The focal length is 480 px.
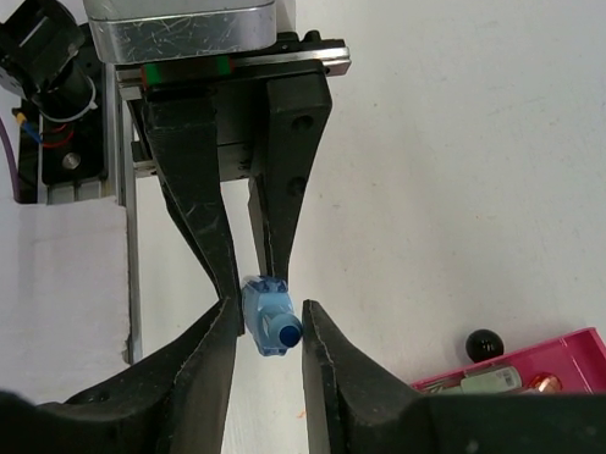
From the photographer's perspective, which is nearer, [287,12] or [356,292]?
[287,12]

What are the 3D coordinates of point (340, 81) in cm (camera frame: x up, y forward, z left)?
(16.0, 54.0, -4.1)

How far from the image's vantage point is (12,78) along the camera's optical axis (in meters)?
0.429

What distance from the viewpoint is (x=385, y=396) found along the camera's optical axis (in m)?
0.076

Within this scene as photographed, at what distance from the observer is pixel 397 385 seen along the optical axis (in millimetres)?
83

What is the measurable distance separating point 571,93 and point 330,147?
0.261m

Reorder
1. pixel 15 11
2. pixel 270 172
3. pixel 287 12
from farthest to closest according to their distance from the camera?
pixel 15 11 → pixel 270 172 → pixel 287 12

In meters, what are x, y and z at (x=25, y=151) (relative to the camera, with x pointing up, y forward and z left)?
(0.083, 0.520, 0.306)

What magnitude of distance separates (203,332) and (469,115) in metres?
0.472

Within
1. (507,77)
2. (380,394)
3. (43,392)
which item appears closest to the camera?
(380,394)

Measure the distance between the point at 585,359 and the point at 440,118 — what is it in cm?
26.9

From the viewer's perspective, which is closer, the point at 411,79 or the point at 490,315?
the point at 490,315

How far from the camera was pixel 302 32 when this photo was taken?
0.569 m

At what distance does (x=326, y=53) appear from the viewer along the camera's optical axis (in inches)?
6.77

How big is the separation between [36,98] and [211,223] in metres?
0.393

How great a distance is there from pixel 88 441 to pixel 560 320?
1.522 feet

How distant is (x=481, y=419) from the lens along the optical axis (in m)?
0.033

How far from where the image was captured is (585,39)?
1.783 feet

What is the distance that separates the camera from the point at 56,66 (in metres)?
0.440

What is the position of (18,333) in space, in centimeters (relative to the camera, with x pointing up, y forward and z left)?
(-10.4, 44.8, 27.6)

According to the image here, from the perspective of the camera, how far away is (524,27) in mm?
554

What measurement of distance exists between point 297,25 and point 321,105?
455 mm

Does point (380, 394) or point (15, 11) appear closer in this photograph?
point (380, 394)
